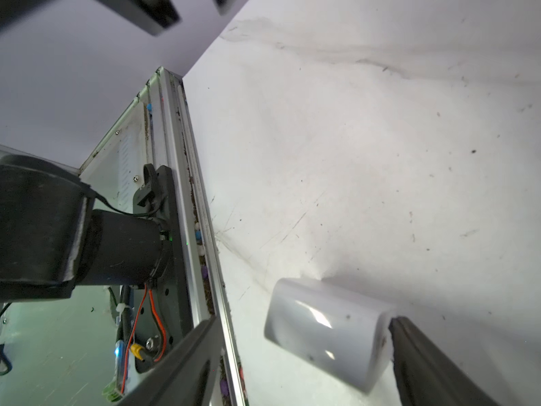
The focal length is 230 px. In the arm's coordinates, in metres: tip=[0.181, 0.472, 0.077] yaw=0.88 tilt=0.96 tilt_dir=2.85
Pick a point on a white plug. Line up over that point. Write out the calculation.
White plug: pixel (327, 333)
Where the gripper would land: (308, 329)
Error right in the image ≈ 0.009 m
Error up in the image ≈ 0.000 m
Image right, in the arm's axes = (cos(yaw), sin(yaw)) = (cos(0.88), sin(0.88)) = (0.637, 0.771)
Image up, in the arm's axes = (-sin(yaw), cos(yaw)) = (-0.771, 0.637)
Move = error right × image right + error up × image up = 0.009 × (0.637, 0.771) + 0.000 × (-0.771, 0.637) = (0.006, 0.007) m
Target = tip + move = (0.181, 0.472) + (0.006, 0.007) = (0.187, 0.479) m
Distance to move = √(0.006² + 0.007²) = 0.009 m
Lined up to begin with (within 0.02 m)? 0.009 < 0.02, so yes
